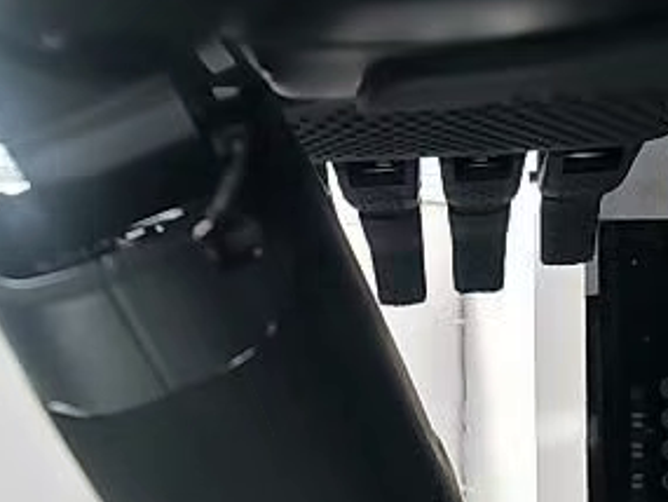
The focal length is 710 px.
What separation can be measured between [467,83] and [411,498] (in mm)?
42

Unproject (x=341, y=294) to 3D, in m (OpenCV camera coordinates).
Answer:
(0.001, 0.004, 0.069)

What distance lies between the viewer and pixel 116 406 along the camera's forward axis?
6.2 centimetres

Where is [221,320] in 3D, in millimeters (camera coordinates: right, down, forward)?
(-9, 6, 59)

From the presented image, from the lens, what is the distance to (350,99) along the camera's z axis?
0.206ft

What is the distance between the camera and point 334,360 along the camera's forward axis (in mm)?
66

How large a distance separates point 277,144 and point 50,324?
0.02m

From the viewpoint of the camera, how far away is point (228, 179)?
59 mm

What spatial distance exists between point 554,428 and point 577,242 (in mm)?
388

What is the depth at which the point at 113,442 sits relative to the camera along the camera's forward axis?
0.207ft

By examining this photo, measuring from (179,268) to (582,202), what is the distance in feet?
0.37

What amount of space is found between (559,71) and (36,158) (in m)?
0.04

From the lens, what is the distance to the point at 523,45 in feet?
0.18

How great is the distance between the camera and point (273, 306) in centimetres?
6.2

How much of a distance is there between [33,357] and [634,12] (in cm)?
5.5

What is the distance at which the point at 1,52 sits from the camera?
5.5 cm

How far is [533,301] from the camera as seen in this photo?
0.52 m

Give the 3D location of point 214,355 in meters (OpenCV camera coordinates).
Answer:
(-0.010, 0.009, 0.060)
